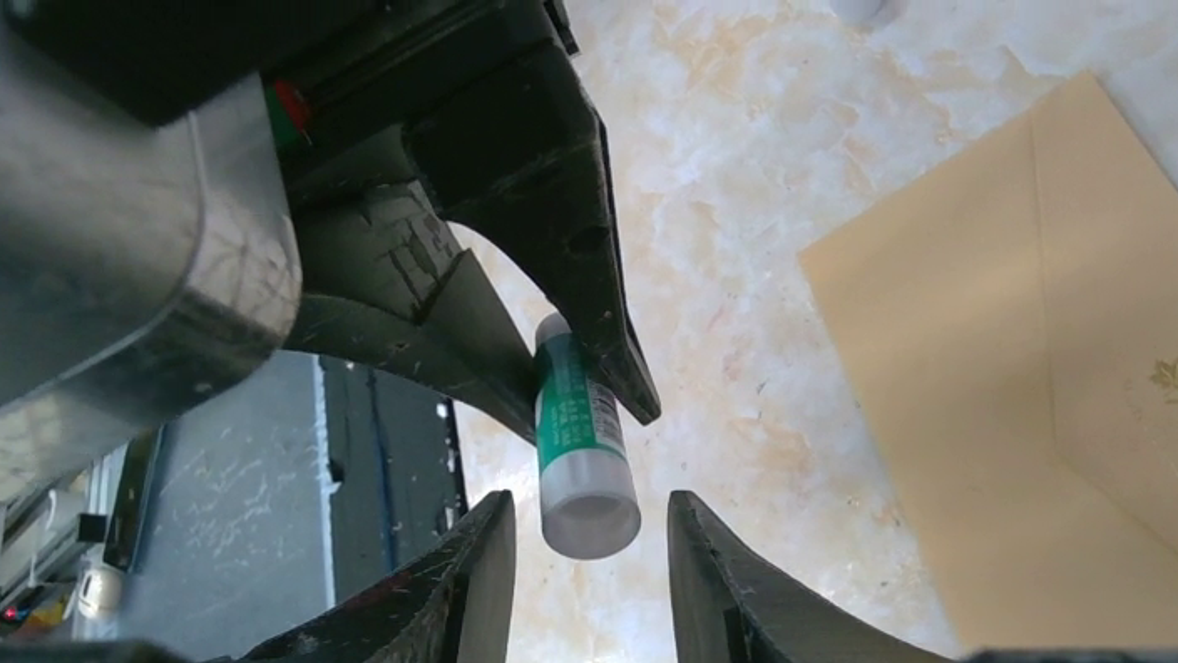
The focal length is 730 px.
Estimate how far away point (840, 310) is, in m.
0.273
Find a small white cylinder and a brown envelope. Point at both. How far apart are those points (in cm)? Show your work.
Small white cylinder: at (588, 486), depth ≈ 13.8 cm
Brown envelope: at (1086, 385), depth ≈ 21.5 cm
Difference across the image ≈ 14.8 cm
Depth difference = 21.5 − 13.8 = 7.7 cm
Straight-line distance = √(difference across the image² + depth difference²) = √(14.8² + 7.7²) = 16.7 cm
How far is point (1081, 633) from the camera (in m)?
0.205
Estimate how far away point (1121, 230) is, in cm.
21.7
